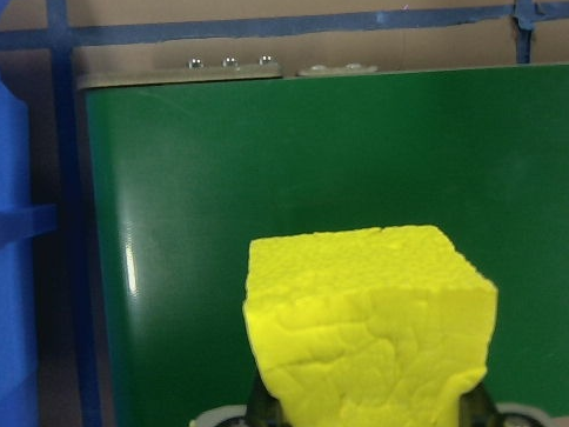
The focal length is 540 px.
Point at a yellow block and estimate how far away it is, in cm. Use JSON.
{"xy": [370, 321], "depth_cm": 12.7}
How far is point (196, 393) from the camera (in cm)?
21.8
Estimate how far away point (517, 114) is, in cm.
22.3
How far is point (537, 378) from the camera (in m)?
0.23
